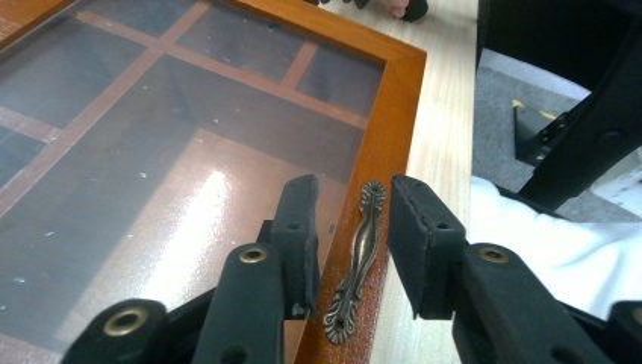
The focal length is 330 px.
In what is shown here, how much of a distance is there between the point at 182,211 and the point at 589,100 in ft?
1.349

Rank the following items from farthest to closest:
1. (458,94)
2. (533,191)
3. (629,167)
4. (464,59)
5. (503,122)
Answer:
(503,122), (629,167), (533,191), (464,59), (458,94)

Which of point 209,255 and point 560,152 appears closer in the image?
point 209,255

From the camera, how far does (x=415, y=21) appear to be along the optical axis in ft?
1.063

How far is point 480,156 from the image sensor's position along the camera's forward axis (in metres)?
1.220

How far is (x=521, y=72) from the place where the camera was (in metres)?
1.515

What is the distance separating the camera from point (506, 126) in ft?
4.401

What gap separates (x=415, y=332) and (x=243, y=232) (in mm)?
103

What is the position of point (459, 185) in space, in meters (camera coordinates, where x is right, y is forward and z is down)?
(0.097, 0.231, 0.002)

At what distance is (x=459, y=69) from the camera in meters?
0.301

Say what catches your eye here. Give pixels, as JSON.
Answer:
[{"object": "little brass handle", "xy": [358, 257]}]

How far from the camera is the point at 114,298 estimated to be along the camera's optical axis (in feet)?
0.407

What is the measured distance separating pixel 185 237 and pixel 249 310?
0.368 feet

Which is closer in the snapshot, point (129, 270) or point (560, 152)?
point (129, 270)

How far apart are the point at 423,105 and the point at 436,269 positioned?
21.3 centimetres

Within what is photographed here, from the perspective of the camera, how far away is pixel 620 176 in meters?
1.133

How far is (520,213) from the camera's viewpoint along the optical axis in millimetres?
308

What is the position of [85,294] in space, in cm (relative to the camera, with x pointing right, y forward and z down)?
(-8.8, 12.2, 4.2)
